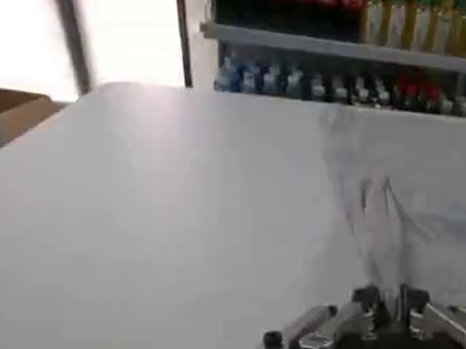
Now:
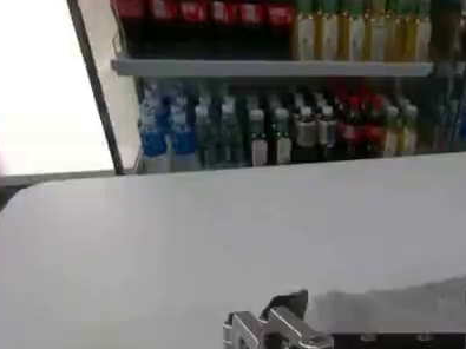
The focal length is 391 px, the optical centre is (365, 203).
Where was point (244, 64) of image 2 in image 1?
[314, 41]
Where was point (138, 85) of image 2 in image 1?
[221, 50]
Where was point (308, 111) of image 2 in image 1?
[366, 93]
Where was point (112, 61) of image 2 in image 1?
[202, 24]
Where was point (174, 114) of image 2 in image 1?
[245, 79]
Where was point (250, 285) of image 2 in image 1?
[256, 169]
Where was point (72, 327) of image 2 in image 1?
[119, 165]
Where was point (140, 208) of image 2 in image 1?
[189, 110]
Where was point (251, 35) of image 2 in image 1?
[324, 16]
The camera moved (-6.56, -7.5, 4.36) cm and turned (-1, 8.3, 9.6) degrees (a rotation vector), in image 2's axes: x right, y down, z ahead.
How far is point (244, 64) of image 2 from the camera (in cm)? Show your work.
Match in image 1: (314, 41)
Lens distortion: small
Corrected for the turn = (314, 41) rotated by (1, -8.3, -9.6) degrees = (226, 43)
Disparity in y = 43 - 64 = -21 px
Pixels from centre = 43 - 203 = -160 px
Depth = (focal length · move down - pixels from centre · move ahead) / disparity = (391 · (-7.5) - (-160) · 4.36) / (-21) = (-2932.5 - (-697.6)) / (-21) = -2234.9 / (-21) = 106.4 cm
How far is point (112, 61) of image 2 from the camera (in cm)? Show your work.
Match in image 1: (202, 24)
Lens distortion: small
Corrected for the turn = (202, 24) rotated by (1, -8.3, -9.6) degrees = (97, 38)
Disparity in y = 38 - 61 = -23 px
Pixels from centre = 38 - 203 = -165 px
Depth = (focal length · move down - pixels from centre · move ahead) / disparity = (391 · (-7.5) - (-165) · 4.36) / (-23) = (-2932.5 - (-719.4)) / (-23) = -2213.1 / (-23) = 96.2 cm
